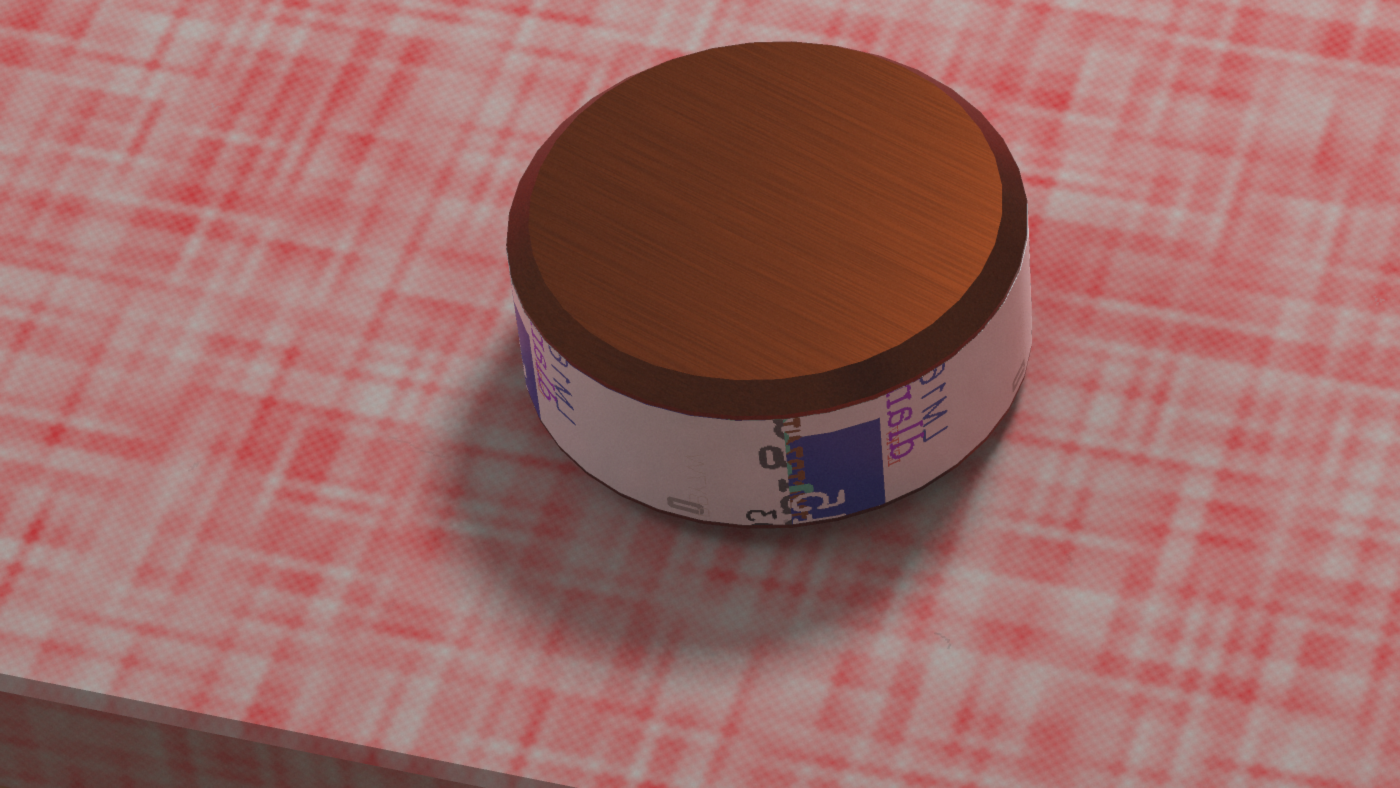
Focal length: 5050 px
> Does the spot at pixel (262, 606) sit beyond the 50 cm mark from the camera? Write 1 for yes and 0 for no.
1
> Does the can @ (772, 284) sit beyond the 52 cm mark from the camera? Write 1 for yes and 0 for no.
1
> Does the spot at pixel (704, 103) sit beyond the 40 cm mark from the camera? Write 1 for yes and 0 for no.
1
